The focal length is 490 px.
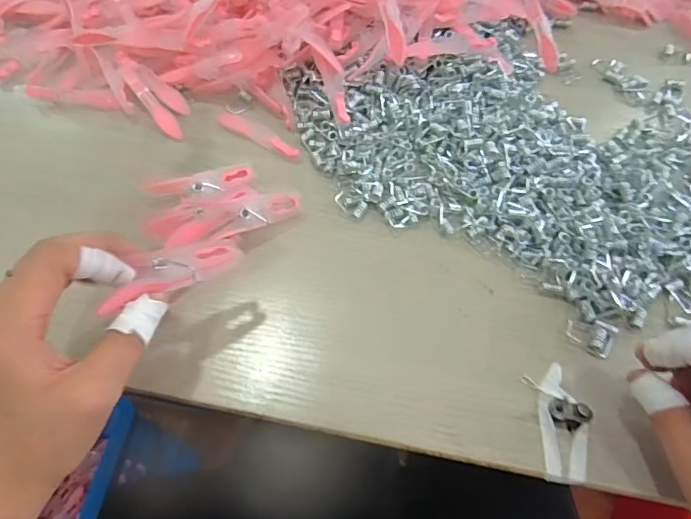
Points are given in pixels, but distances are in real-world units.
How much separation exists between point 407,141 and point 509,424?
21.2 centimetres

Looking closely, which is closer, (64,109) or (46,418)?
(46,418)

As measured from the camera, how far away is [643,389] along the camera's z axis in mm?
259

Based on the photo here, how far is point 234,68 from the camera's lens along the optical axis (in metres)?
0.391

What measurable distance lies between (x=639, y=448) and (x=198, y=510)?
364 millimetres

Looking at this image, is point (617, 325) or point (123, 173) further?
point (123, 173)

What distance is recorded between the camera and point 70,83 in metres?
0.410

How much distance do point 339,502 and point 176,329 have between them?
224 millimetres

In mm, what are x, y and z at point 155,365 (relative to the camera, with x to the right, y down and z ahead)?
(-115, 64, 300)

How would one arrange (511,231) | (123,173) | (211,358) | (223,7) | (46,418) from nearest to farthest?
(46,418), (211,358), (511,231), (123,173), (223,7)

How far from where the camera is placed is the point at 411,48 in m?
0.401

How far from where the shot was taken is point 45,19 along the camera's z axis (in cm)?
44.9

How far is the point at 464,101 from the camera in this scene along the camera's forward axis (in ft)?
1.257

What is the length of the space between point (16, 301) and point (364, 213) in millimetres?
215

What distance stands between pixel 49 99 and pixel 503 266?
14.99 inches

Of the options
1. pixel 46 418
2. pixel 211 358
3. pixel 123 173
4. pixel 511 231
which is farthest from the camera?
pixel 123 173

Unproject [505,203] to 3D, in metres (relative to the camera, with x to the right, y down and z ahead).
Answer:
(0.112, -0.039, 0.348)

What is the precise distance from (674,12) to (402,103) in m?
0.290

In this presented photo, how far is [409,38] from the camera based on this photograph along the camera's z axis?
0.406m

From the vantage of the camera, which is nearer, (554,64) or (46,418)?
(46,418)

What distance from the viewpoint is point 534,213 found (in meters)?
0.341

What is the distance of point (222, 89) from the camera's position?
0.404m

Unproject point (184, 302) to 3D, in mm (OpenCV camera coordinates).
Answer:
(-104, 28, 318)
